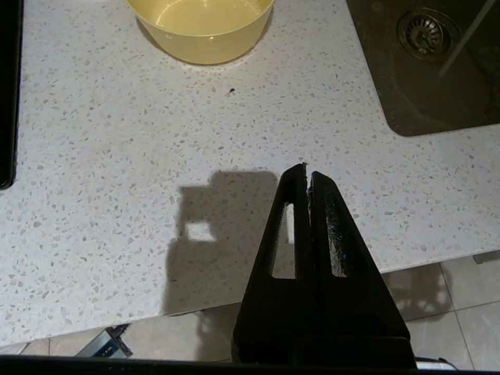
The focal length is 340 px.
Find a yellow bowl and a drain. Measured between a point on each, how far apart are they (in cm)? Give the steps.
Yellow bowl: at (209, 38), depth ~ 25.2 cm
Drain: at (427, 30), depth ~ 31.4 cm
Offset in the image plane ~ 19.5 cm
Depth offset = 31.4 - 25.2 = 6.2 cm
Total distance = sqrt(offset in the image plane**2 + depth offset**2) = sqrt(19.5**2 + 6.2**2) = 20.5 cm
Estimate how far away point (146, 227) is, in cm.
24.4
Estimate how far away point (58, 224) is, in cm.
24.1
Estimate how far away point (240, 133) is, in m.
0.270
